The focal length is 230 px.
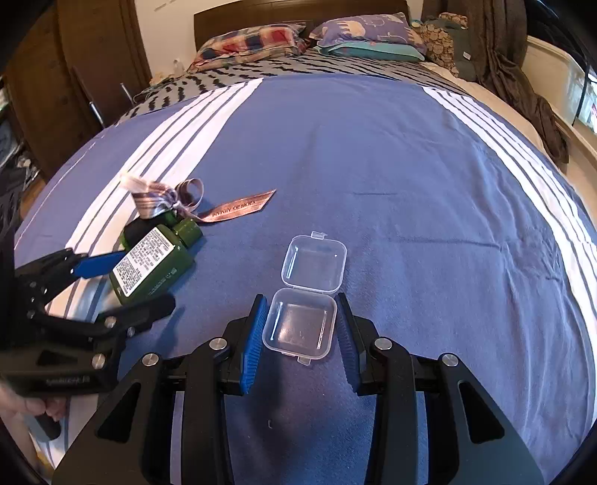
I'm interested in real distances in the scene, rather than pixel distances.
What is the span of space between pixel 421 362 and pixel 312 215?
0.437ft

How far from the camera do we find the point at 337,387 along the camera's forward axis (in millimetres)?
100

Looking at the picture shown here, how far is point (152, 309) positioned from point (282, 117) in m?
0.310

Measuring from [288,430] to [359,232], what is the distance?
13.5 centimetres

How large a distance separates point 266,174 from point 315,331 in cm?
16.1

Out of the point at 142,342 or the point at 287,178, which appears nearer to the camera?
the point at 142,342

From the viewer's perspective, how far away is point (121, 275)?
12.6 centimetres

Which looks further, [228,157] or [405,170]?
[228,157]

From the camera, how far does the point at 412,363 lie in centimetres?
6.5

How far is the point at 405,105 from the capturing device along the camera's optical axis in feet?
1.148

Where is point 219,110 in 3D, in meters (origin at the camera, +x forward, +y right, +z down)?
(0.378, -0.156, -0.265)

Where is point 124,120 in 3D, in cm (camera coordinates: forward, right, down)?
(60.0, -67.7, -48.6)

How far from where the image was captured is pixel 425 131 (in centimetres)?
27.6

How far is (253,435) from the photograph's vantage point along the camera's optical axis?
0.278ft

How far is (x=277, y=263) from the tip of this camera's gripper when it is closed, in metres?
0.037

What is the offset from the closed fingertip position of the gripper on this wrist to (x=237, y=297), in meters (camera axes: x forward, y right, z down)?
(0.009, -0.039, -0.004)

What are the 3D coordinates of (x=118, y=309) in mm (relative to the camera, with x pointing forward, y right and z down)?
(94, -98, 35)

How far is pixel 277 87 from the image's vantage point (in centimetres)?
43.8

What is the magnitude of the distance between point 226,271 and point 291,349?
0.233 ft

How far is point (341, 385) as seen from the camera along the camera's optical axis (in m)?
0.100

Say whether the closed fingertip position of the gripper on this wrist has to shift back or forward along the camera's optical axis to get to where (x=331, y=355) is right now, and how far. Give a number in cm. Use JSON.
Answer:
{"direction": "back", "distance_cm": 1.9}

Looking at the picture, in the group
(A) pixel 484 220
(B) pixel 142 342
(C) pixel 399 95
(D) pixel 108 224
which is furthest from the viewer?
(C) pixel 399 95

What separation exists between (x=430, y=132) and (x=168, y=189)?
34.7cm

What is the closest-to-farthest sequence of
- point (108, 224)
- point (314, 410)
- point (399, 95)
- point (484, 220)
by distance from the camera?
point (314, 410)
point (484, 220)
point (108, 224)
point (399, 95)

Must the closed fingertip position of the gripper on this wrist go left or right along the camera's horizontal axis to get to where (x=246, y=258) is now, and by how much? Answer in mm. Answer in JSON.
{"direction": "left", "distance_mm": 37}

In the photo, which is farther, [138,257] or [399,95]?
[399,95]

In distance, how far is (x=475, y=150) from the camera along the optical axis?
251mm
